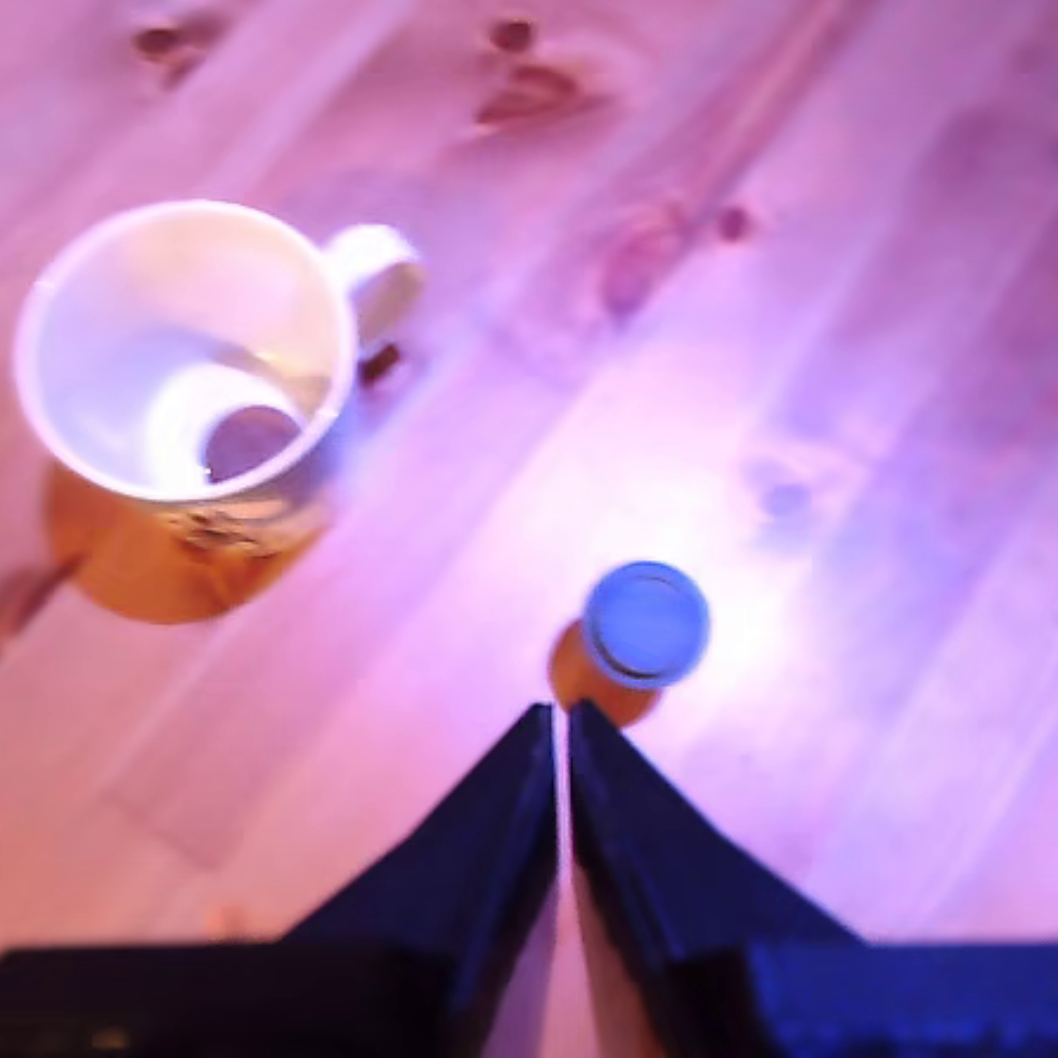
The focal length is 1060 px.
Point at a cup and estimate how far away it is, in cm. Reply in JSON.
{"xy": [190, 342], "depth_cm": 33.3}
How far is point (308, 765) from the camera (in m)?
0.319
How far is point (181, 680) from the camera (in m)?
0.325
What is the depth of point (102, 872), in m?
0.309
